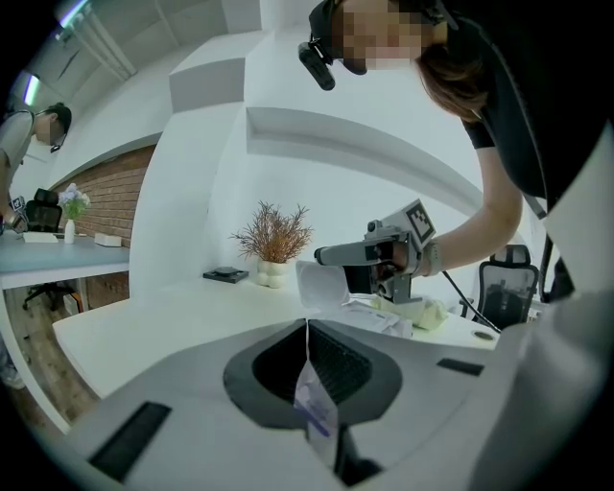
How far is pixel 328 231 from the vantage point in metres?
0.66

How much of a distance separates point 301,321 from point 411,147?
2.925 ft

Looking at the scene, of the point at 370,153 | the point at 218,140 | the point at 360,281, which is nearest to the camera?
the point at 360,281

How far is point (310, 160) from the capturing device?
0.65 metres

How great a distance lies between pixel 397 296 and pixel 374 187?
0.65 metres

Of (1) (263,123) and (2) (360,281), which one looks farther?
(1) (263,123)

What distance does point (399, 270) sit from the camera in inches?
7.54

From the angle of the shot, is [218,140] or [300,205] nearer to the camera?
[218,140]

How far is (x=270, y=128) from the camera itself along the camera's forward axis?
610 mm

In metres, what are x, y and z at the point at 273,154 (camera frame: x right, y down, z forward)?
(-0.161, -0.454, 0.635)

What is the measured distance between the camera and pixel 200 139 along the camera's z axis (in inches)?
13.33

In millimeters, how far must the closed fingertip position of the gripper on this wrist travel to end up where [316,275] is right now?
98

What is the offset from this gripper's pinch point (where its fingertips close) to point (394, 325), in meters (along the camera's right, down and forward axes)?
(0.091, 0.035, 0.026)

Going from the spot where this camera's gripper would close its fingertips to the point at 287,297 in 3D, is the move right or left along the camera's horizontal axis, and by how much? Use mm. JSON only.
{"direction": "left", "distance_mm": 61}

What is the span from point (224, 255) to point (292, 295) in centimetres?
36.5

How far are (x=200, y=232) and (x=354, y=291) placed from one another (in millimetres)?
469

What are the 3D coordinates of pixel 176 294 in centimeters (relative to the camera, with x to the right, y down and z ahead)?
(-28.1, 10.4, 24.1)

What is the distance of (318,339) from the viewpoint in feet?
0.29

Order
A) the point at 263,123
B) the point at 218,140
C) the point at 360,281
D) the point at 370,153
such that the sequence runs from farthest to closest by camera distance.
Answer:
the point at 370,153 > the point at 263,123 > the point at 218,140 > the point at 360,281

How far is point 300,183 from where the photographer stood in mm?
647

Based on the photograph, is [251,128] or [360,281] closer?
[360,281]

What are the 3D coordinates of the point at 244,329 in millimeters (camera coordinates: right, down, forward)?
(-99, 132, 201)

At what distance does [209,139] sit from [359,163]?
0.67 m

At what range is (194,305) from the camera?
22.8 centimetres

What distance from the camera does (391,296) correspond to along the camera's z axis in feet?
0.63

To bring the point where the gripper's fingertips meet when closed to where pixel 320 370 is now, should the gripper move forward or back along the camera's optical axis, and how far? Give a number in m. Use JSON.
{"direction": "back", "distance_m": 0.027}

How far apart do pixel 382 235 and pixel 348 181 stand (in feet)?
1.82
